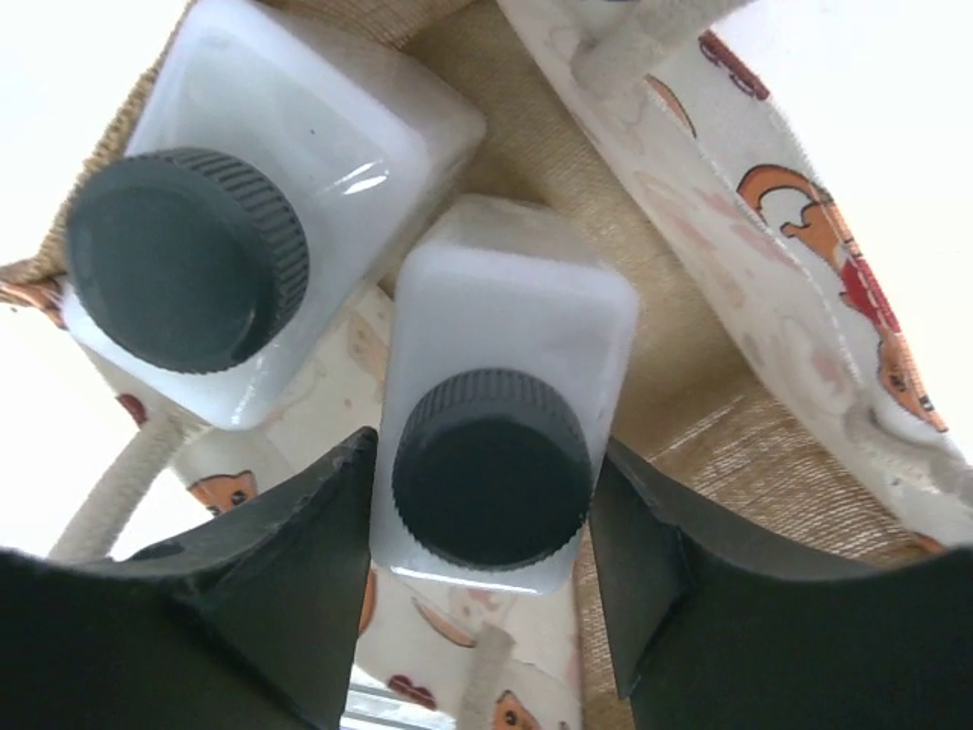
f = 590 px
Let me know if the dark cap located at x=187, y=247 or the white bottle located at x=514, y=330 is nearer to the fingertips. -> The white bottle
